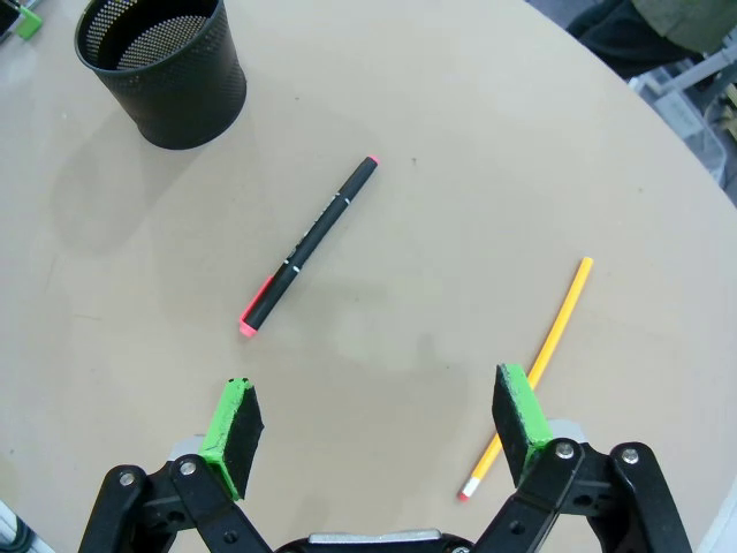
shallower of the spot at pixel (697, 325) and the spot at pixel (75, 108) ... the spot at pixel (75, 108)
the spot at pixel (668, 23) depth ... 53.7 cm
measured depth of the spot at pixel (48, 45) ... 23.0 cm
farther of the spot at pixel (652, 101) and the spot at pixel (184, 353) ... the spot at pixel (652, 101)
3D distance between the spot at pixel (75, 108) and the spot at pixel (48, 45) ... 8.8 cm
